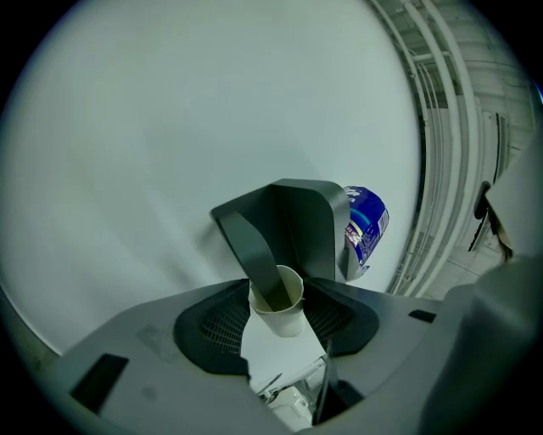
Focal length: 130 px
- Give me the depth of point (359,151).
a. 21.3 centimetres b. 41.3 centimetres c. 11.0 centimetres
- a.
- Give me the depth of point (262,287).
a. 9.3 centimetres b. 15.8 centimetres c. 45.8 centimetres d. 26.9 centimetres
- a.
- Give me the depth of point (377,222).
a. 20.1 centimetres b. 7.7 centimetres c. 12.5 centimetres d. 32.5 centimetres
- c.
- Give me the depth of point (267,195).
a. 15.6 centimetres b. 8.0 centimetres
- a.
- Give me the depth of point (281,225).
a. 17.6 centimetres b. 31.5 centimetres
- a.
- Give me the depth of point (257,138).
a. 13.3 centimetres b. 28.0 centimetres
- a.
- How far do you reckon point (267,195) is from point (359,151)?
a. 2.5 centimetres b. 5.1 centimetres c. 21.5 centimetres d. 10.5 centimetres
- c.
